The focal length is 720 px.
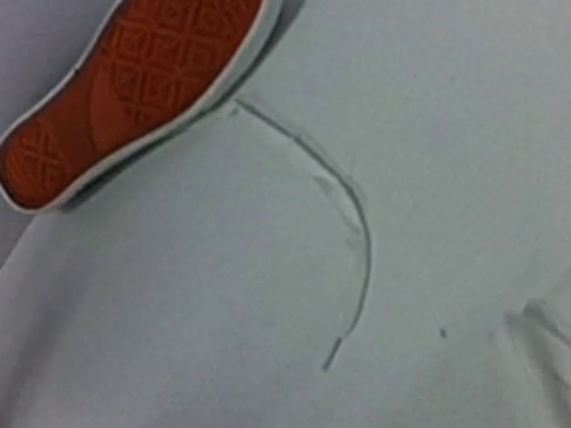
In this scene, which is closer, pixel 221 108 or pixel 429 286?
pixel 429 286

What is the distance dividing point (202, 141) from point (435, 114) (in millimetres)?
167

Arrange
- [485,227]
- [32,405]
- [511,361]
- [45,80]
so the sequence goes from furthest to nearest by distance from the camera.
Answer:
1. [45,80]
2. [32,405]
3. [485,227]
4. [511,361]

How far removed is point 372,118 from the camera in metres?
0.36

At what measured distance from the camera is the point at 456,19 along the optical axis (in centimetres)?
35.1

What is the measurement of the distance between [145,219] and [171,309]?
0.244 ft

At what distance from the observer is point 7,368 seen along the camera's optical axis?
1.695 feet

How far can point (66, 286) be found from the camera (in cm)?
49.8

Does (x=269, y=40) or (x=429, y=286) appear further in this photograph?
(x=269, y=40)

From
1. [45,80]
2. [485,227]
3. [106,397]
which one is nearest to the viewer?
[485,227]

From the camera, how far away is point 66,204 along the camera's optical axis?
0.54 m

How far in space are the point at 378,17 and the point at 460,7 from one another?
52 millimetres

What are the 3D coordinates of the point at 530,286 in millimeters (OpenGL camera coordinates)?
(96, -29, -274)

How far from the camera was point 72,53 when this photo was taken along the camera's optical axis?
1.739 feet

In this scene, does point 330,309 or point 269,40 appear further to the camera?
point 269,40

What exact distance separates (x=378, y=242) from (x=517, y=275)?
2.89 inches

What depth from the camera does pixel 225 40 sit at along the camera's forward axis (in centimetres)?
42.7

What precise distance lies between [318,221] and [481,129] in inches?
3.71

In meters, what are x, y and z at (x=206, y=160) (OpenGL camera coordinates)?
(-0.048, 0.032, -0.439)

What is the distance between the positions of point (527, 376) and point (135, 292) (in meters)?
0.26

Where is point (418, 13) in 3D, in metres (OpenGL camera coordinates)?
(0.069, 0.107, -0.370)

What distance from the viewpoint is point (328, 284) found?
0.34 metres

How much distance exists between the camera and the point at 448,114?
332mm
